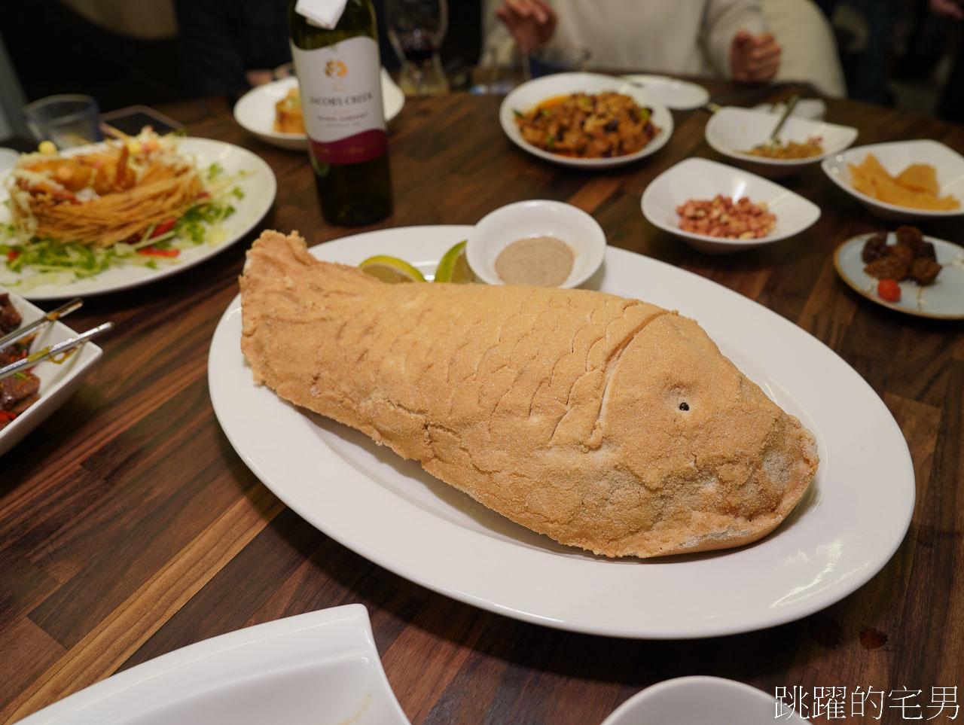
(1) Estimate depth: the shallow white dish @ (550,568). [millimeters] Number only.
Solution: 457
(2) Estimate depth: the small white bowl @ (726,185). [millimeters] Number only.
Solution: 828
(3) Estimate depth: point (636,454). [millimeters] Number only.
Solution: 465
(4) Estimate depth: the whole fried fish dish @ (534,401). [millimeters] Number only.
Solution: 489
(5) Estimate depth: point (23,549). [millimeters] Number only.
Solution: 520
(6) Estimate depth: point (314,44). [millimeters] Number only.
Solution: 702
